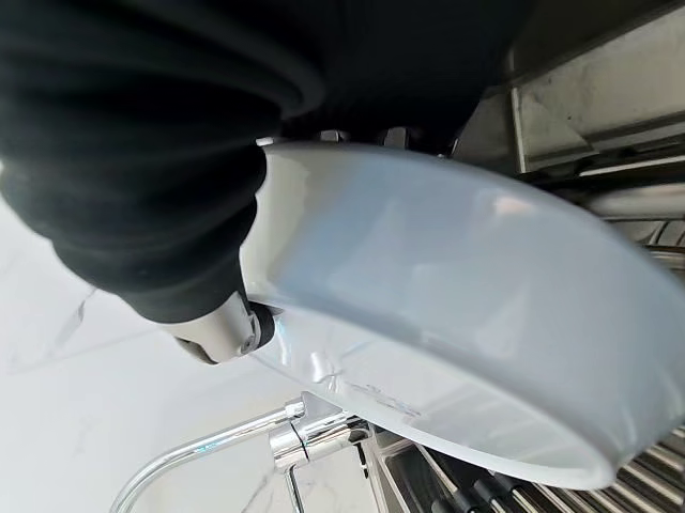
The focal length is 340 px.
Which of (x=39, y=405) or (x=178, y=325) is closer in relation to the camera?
(x=178, y=325)

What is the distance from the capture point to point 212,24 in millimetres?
44

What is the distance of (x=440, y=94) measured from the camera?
0.089m

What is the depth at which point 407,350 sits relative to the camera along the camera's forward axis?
0.099 m

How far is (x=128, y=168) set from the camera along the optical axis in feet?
0.172

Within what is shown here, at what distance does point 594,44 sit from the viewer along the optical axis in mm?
188

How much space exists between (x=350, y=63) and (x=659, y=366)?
110mm

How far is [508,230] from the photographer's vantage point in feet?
0.285

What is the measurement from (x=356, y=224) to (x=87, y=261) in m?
0.064

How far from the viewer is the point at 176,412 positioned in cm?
46.1

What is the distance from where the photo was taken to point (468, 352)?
0.304ft

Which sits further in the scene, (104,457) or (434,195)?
(104,457)

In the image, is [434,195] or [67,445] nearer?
[434,195]

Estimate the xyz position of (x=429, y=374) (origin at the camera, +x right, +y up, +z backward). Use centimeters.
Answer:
(3.4, -3.4, -11.3)

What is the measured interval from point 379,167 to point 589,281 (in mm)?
61

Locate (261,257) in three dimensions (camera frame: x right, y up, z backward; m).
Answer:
(-0.021, 0.005, -0.111)
